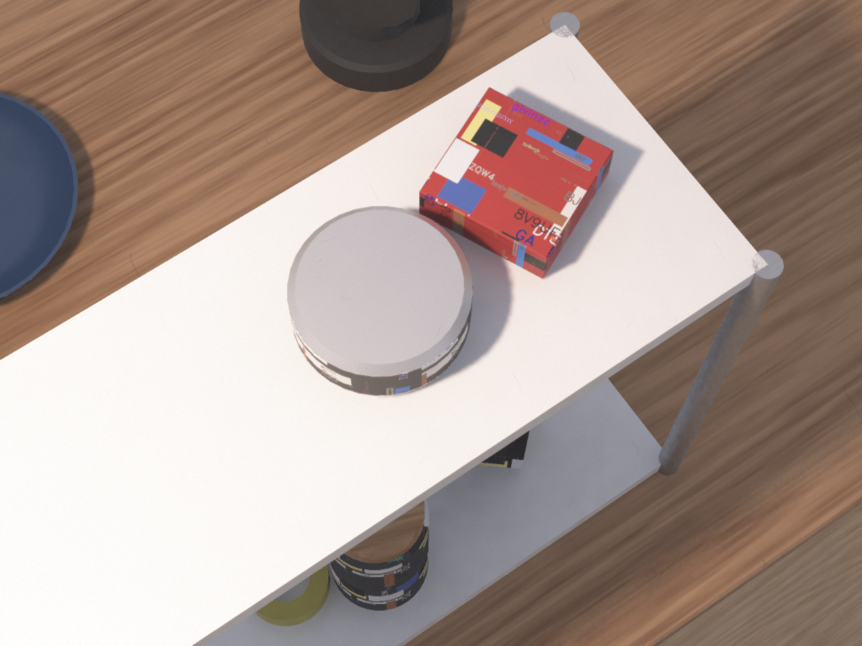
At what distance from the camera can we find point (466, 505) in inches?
40.03

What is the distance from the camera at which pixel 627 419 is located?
104.1 cm

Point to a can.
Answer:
[380,300]

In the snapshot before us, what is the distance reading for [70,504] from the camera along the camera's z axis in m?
0.693

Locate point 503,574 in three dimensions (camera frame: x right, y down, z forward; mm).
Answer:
(48, 166, 1008)

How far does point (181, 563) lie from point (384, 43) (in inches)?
21.69

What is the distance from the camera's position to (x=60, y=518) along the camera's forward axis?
690 millimetres

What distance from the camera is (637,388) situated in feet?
3.492

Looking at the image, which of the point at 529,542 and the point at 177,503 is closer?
the point at 177,503

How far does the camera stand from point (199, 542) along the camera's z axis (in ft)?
2.252

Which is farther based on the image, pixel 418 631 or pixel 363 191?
pixel 418 631

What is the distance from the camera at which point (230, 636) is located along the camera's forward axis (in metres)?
0.983

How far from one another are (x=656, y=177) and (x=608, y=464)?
0.318 metres

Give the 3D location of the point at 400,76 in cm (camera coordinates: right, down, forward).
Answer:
(-2.3, -18.3, 113.4)

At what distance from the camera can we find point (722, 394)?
1063 millimetres

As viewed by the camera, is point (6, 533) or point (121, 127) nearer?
point (6, 533)

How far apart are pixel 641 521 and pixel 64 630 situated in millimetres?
468

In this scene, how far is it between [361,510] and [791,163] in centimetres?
56.9
